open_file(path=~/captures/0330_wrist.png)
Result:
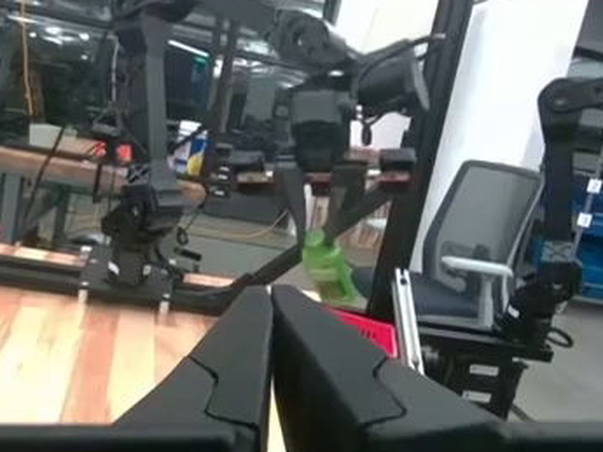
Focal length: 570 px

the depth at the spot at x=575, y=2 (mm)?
3839 mm.
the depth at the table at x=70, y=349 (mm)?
577 mm.
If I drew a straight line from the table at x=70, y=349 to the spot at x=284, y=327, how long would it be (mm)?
557 mm.
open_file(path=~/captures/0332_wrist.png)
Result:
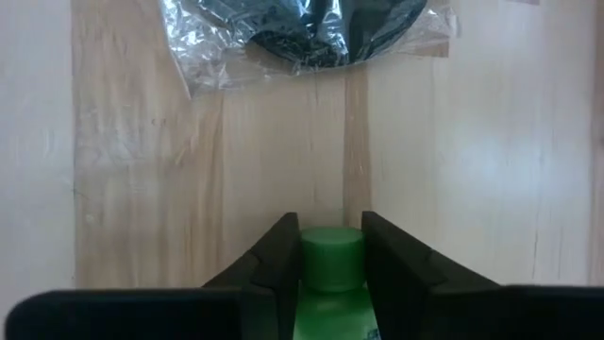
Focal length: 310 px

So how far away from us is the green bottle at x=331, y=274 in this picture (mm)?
90 mm.
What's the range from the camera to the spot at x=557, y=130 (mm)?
141 mm.
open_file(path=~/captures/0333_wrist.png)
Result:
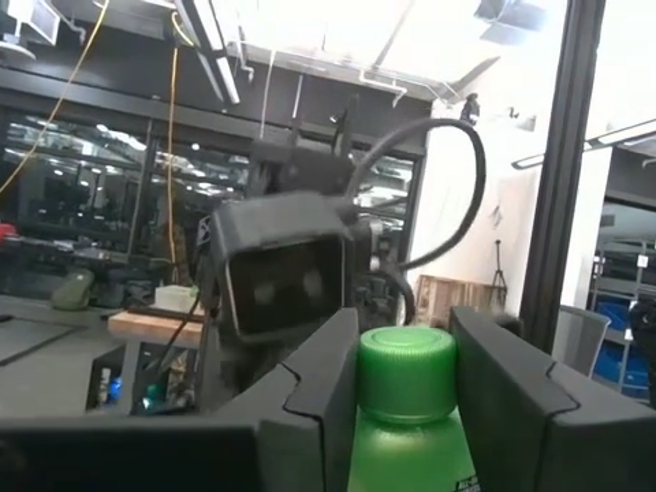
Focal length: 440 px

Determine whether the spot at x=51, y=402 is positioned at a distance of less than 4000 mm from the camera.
Yes.
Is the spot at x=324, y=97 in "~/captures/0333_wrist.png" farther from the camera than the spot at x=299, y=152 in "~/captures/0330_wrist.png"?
Yes.
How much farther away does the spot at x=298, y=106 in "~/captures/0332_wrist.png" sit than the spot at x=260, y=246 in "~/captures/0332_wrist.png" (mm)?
39 mm.
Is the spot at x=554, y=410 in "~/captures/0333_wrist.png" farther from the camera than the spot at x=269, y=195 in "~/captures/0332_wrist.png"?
No.
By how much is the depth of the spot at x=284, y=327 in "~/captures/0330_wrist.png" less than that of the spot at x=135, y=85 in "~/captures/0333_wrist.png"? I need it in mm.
4207 mm.
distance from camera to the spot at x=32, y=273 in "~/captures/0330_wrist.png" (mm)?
728 mm.
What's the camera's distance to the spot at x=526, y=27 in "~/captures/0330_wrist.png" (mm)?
3843 mm.
